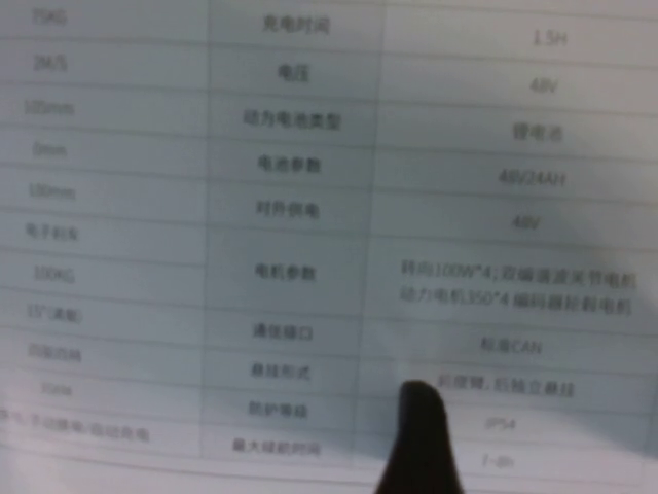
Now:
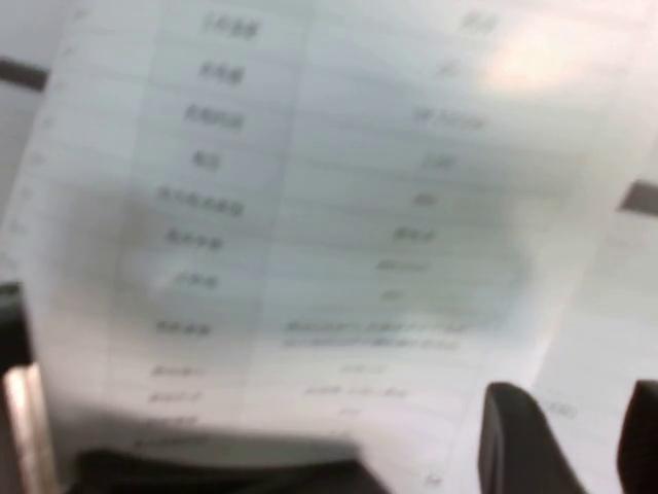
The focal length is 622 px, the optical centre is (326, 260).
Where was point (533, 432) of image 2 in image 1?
on the gripper
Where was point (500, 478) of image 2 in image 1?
on the gripper
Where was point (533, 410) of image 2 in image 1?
on the gripper
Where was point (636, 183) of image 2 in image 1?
out of view
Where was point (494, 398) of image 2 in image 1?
on the gripper
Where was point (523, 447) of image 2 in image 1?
on the gripper
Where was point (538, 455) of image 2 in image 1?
on the gripper
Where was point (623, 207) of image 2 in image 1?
out of view
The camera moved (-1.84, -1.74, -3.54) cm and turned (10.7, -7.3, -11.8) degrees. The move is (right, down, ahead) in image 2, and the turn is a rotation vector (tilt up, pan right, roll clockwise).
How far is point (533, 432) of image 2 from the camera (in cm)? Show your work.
In image 1: it moves with the camera, so can't triangulate
Depth: about 9.6 cm
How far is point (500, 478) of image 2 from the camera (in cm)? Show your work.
In image 1: it moves with the camera, so can't triangulate
Depth: about 8.6 cm
